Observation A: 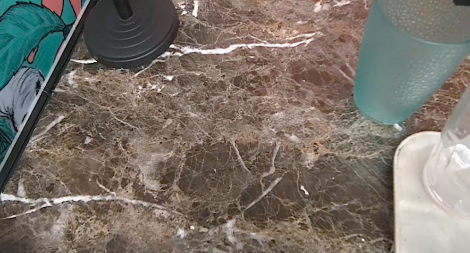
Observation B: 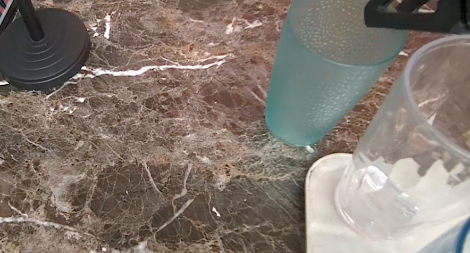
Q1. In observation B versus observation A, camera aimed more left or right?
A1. right

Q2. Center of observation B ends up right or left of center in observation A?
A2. right

